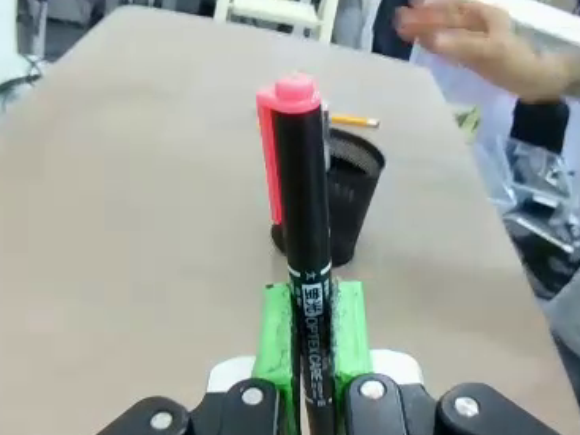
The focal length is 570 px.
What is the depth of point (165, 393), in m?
0.355
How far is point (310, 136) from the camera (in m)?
0.104
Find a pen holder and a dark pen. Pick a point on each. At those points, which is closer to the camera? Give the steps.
Pen holder: at (348, 189), depth ≈ 45.6 cm
Dark pen: at (302, 230), depth ≈ 11.7 cm
Compare the depths: 11.7 < 45.6
Closer to the camera: dark pen
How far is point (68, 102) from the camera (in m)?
0.646
